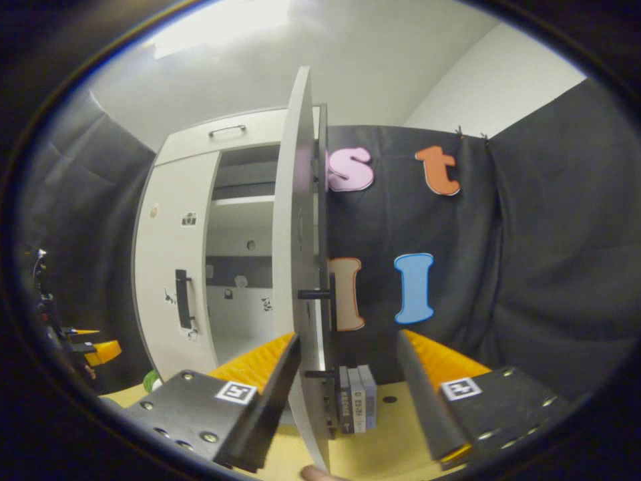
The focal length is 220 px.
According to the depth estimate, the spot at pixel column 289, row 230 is 6.4 inches from the camera.
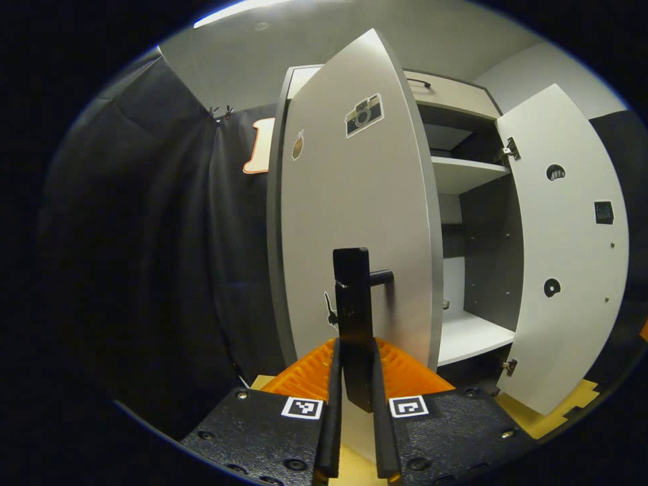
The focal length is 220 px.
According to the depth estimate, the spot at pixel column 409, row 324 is 5.4 inches from the camera.
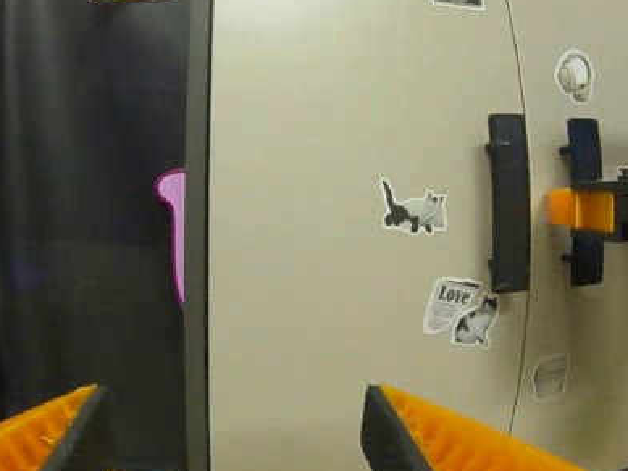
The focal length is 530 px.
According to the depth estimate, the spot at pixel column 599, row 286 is 15.8 inches from the camera.
